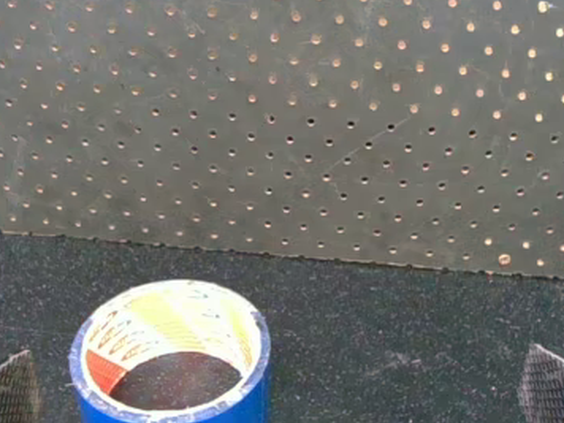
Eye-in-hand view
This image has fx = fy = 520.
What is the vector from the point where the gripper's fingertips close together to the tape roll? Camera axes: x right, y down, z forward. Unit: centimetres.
(-6.0, 3.4, 17.6)

